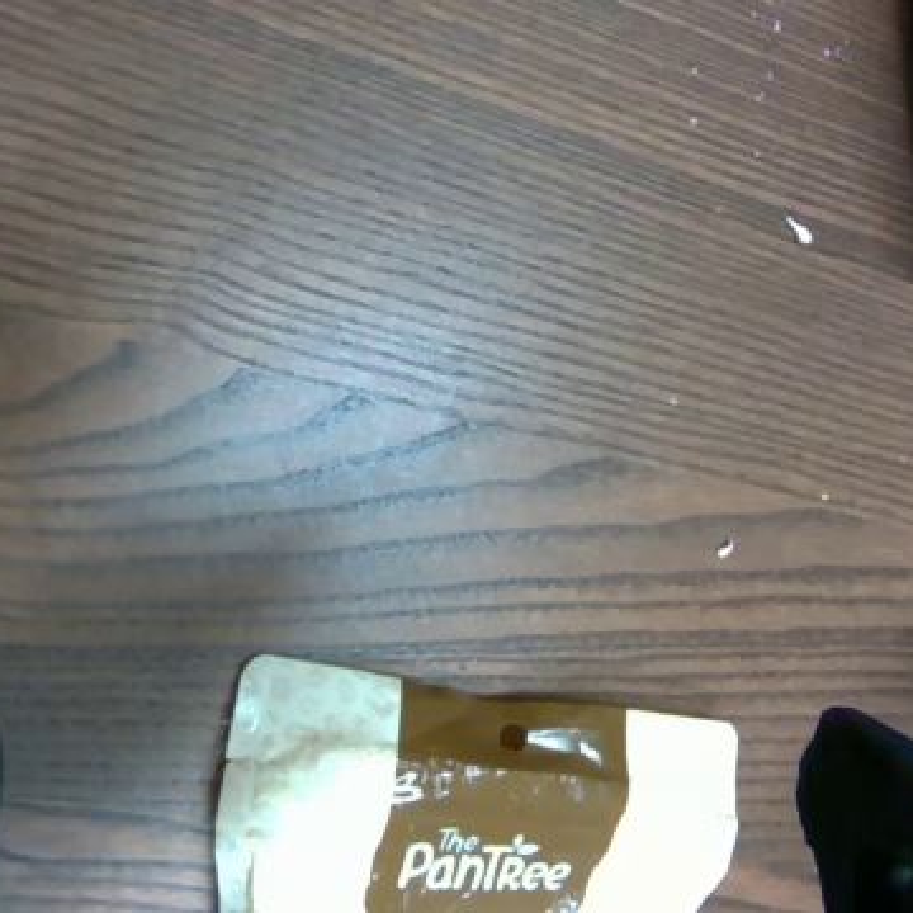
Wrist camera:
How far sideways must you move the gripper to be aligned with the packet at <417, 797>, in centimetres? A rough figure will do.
right 1
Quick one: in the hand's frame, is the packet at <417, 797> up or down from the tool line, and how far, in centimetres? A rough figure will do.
down 10
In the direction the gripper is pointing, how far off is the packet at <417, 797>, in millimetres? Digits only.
84
